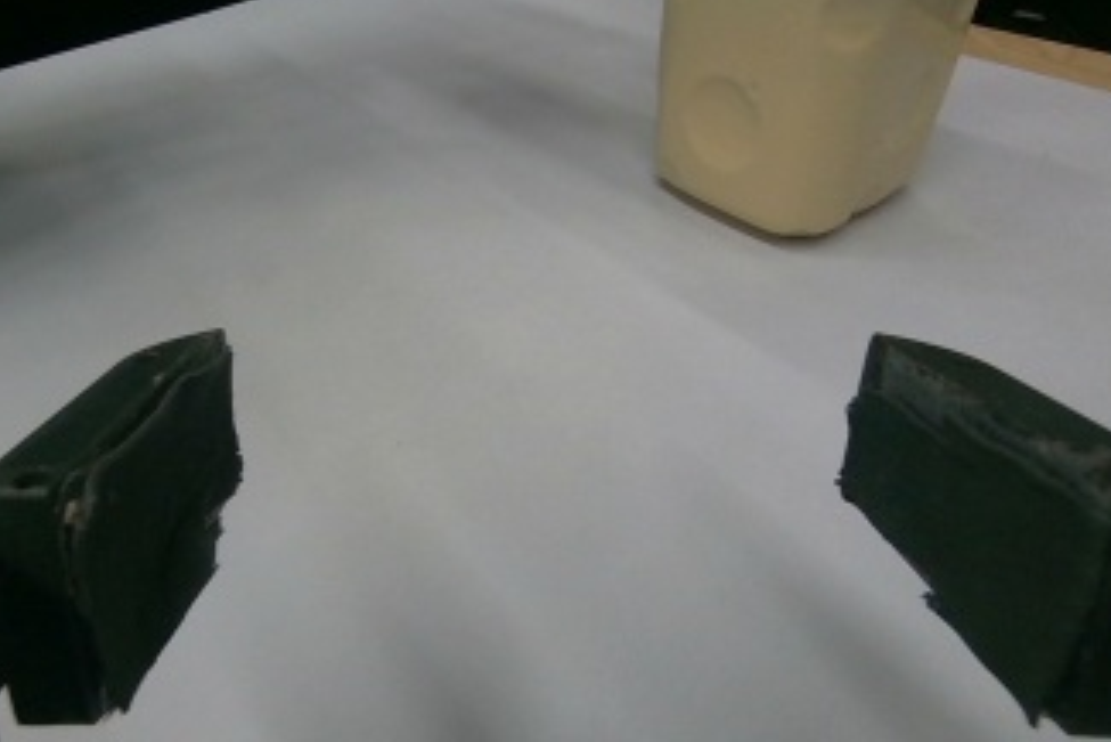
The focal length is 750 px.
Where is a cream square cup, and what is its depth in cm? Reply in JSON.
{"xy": [805, 59], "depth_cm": 22.6}
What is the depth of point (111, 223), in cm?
33.4
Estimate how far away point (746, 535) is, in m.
0.19
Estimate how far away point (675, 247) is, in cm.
27.9
